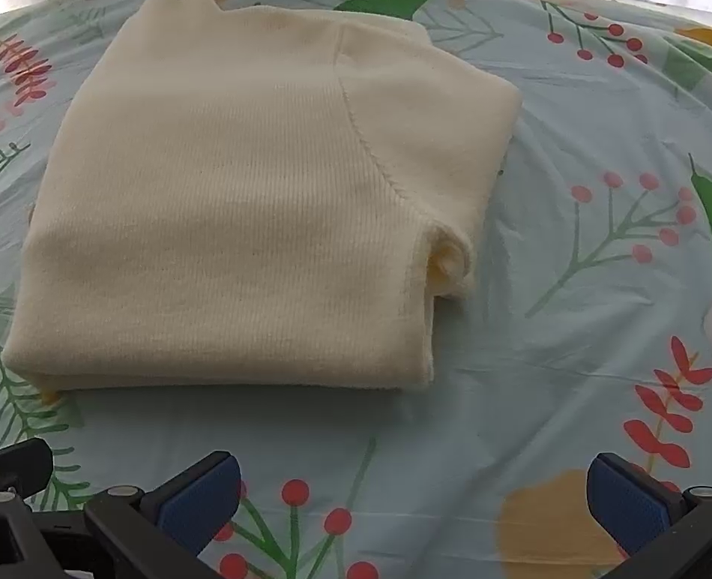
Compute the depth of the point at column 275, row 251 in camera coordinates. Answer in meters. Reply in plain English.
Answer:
The estimated depth of the point at column 275, row 251 from the camera is 0.217 metres.
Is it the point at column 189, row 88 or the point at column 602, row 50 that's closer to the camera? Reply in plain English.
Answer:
Of the point at column 602, row 50 and the point at column 189, row 88, the one nearer the lens is the point at column 189, row 88.
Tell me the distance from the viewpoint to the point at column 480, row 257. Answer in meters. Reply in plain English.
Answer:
The point at column 480, row 257 lies at roughly 0.259 metres from the camera.
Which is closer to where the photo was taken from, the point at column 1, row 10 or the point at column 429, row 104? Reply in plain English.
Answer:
In the comparison between the point at column 1, row 10 and the point at column 429, row 104, the closer to the camera is the point at column 429, row 104.
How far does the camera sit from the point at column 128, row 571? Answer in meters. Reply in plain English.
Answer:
The distance from the camera to the point at column 128, row 571 is 0.068 metres.
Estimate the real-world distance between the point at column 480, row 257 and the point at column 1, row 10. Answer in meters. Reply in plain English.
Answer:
Taking depth into account, the point at column 480, row 257 and the point at column 1, row 10 are 0.593 metres apart.
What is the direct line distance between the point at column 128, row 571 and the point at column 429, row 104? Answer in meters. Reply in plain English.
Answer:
The direct distance between the point at column 128, row 571 and the point at column 429, row 104 works out to 0.237 metres.
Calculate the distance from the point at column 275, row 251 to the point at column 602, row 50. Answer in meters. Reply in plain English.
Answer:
distance from the point at column 275, row 251 to the point at column 602, row 50 is roughly 0.290 metres
